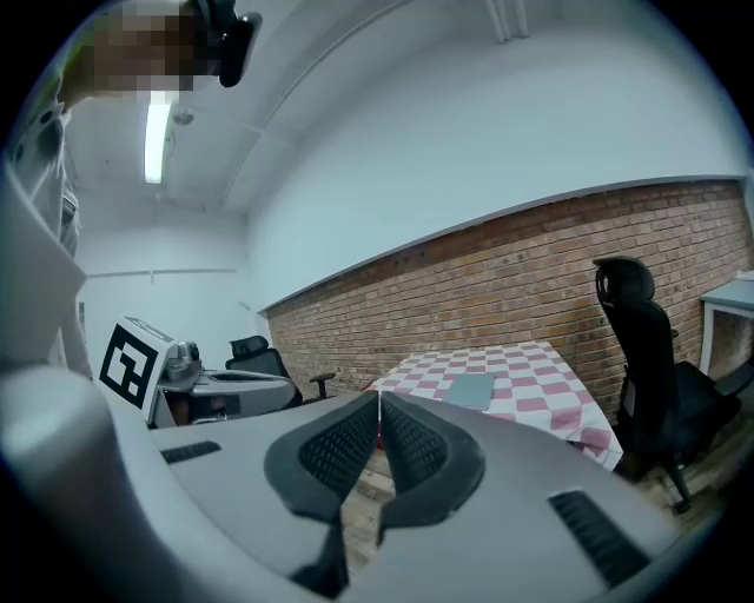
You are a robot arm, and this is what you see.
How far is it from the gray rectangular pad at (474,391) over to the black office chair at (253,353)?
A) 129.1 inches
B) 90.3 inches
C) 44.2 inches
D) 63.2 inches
D)
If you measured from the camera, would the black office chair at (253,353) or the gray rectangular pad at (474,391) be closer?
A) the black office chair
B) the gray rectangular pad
B)
